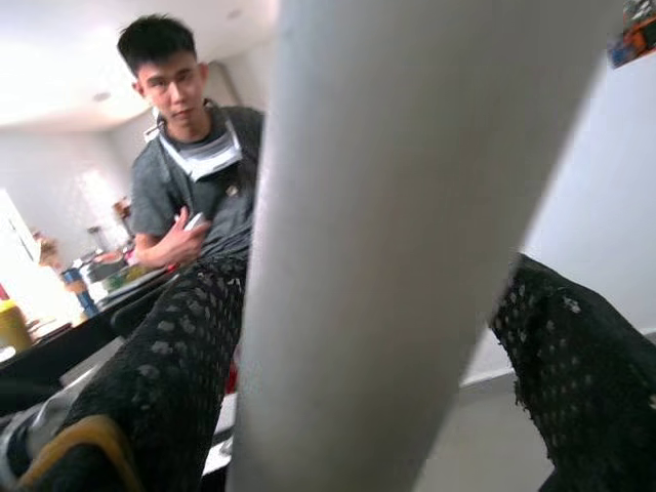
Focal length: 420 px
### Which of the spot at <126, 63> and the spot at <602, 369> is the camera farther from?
Ranking the spot at <126, 63> and the spot at <602, 369> by depth, the farther comes out as the spot at <126, 63>.

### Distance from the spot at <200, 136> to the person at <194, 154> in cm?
A straight line from the person at <194, 154> to the spot at <200, 136> would be 4.3 cm long.

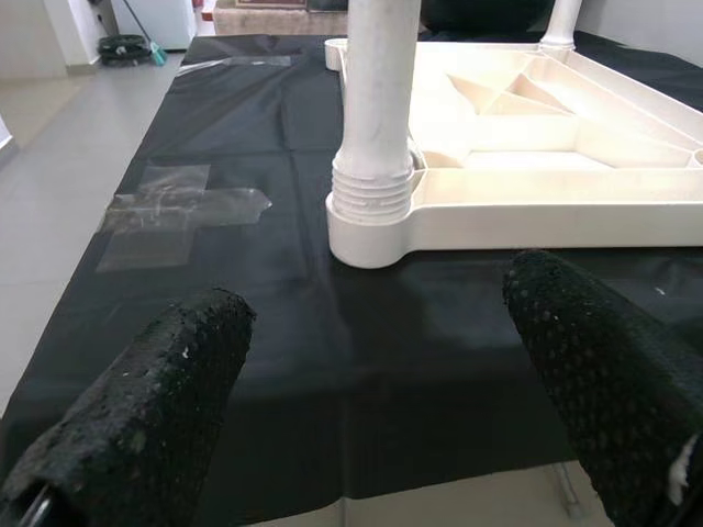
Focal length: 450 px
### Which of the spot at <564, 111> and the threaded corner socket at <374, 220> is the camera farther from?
Ranking the spot at <564, 111> and the threaded corner socket at <374, 220> by depth, the farther comes out as the spot at <564, 111>.

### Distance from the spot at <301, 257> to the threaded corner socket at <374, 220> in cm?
A straight line from the threaded corner socket at <374, 220> to the spot at <301, 257> would be 5.5 cm long.

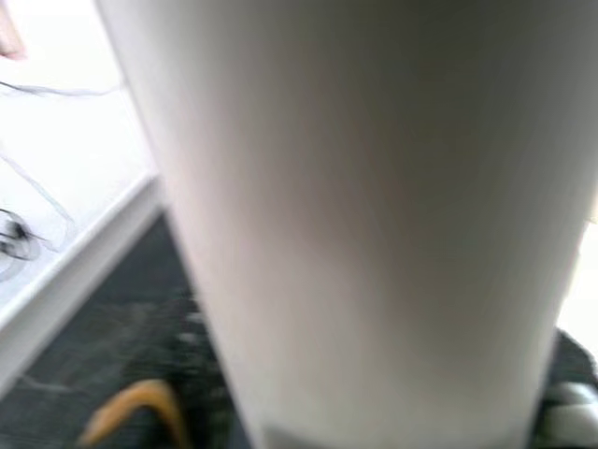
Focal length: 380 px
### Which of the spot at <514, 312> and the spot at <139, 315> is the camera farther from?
Ranking the spot at <514, 312> and the spot at <139, 315> by depth, the farther comes out as the spot at <139, 315>.

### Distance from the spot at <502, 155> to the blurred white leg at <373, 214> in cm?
A straight line from the blurred white leg at <373, 214> to the spot at <502, 155> would be 1.5 cm long.

